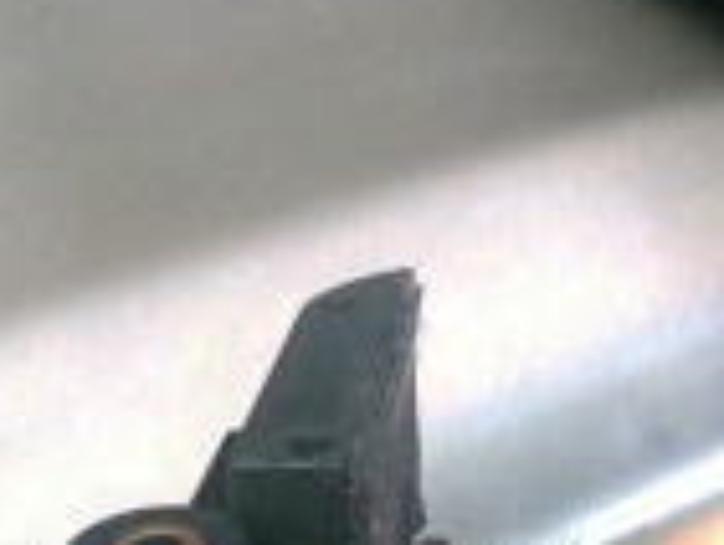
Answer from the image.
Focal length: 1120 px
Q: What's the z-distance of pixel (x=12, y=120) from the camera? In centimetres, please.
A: About 23.1 centimetres from the camera.
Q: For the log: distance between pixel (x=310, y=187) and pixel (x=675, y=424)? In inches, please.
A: 3.2 inches
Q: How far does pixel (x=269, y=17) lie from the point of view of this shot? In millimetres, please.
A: The depth is 246 millimetres.
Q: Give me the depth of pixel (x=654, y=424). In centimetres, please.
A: 16.5 centimetres.
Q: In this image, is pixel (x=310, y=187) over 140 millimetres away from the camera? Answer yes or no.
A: Yes
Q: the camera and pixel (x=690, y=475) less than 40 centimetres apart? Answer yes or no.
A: Yes
